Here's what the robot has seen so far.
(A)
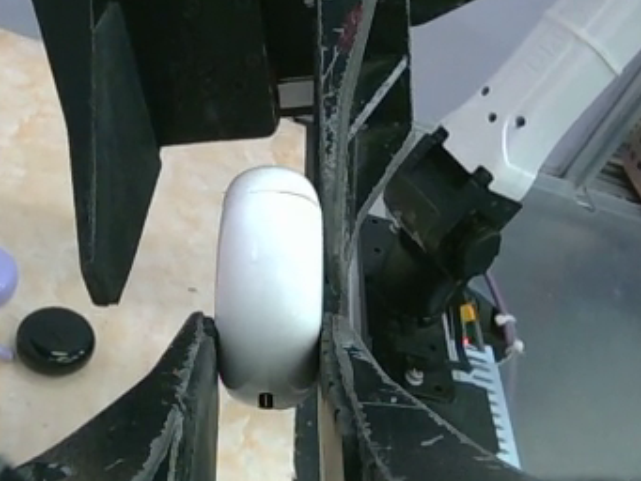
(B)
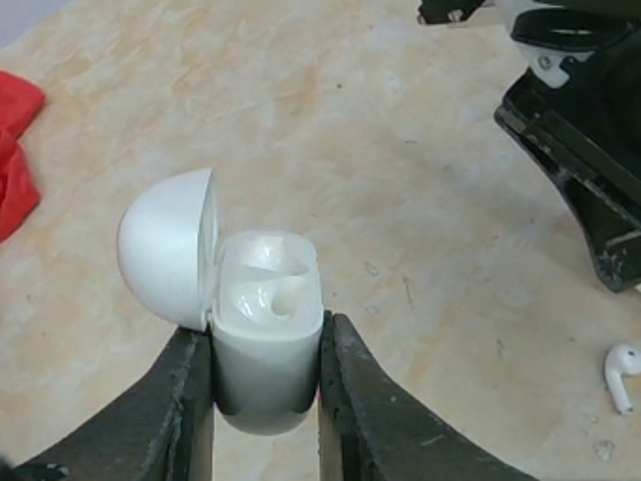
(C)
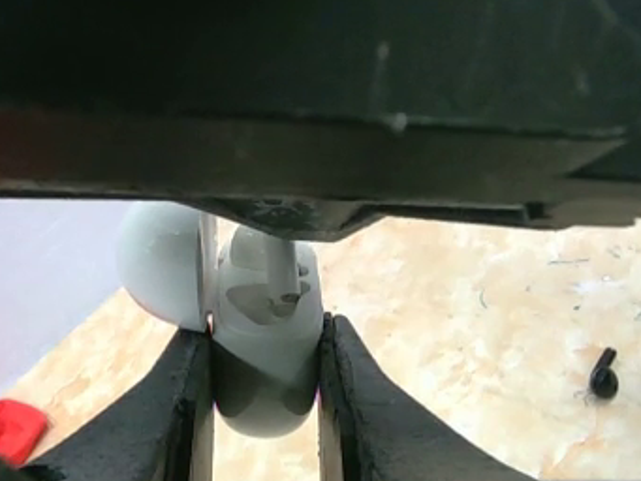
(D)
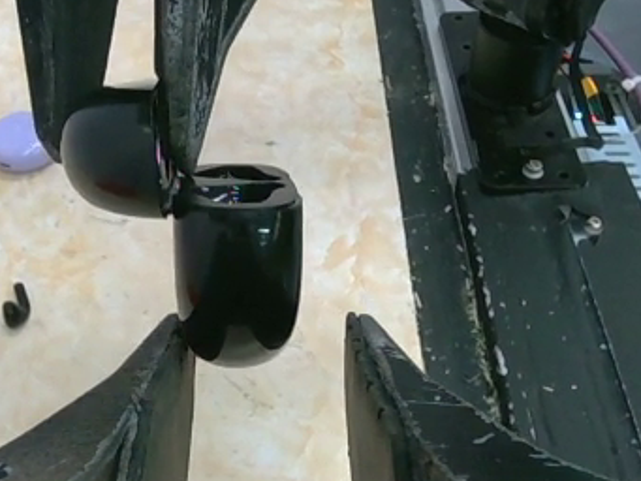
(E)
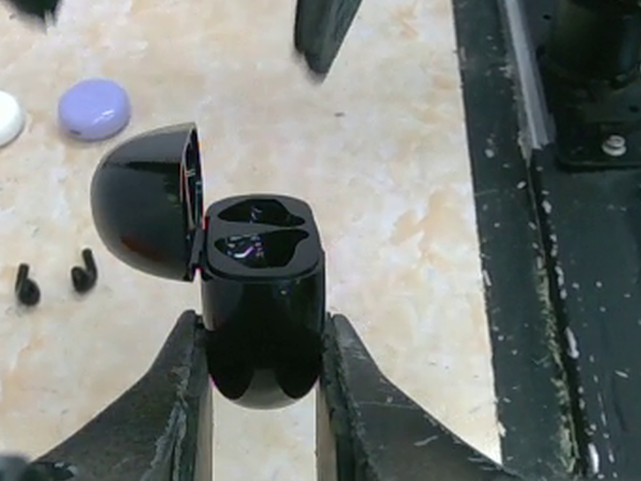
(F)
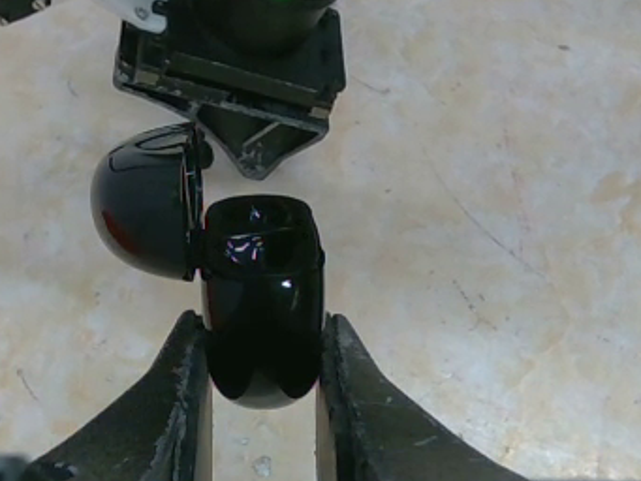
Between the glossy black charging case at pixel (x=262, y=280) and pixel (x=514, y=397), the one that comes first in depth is the glossy black charging case at pixel (x=262, y=280).
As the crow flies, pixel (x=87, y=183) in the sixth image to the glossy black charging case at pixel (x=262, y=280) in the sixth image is thirty-one centimetres.
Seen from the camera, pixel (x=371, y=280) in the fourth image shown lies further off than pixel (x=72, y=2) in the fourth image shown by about thirty-two centimetres.
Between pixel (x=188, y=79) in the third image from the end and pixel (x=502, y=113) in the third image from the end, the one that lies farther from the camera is pixel (x=502, y=113) in the third image from the end.
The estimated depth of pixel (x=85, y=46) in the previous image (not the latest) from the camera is fifty-six centimetres.
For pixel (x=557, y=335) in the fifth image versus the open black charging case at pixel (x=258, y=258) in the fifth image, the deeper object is pixel (x=557, y=335) in the fifth image.
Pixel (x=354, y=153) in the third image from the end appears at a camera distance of fifty-one centimetres.
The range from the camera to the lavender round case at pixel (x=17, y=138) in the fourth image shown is forty-eight centimetres.
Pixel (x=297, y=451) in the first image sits forty-eight centimetres from the camera.
